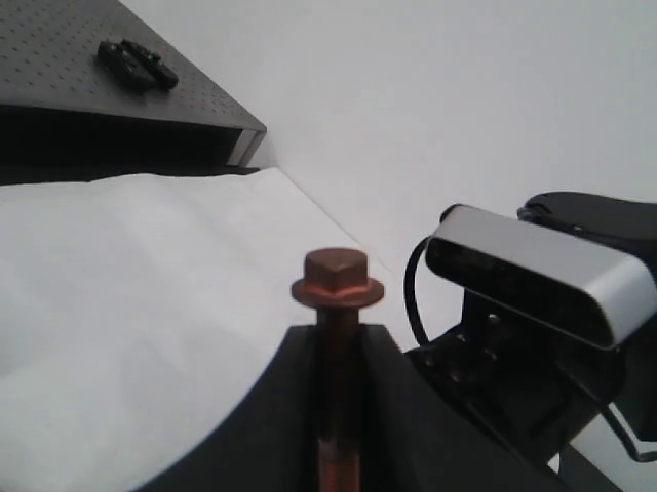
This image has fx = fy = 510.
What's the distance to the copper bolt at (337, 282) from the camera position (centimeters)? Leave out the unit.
10

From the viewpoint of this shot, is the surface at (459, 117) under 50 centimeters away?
Nope

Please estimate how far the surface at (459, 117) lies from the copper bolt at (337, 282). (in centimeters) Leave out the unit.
68

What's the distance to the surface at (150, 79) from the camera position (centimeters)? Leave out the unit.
68

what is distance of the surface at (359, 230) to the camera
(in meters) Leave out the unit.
0.83

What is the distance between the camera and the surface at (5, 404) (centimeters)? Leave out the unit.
31

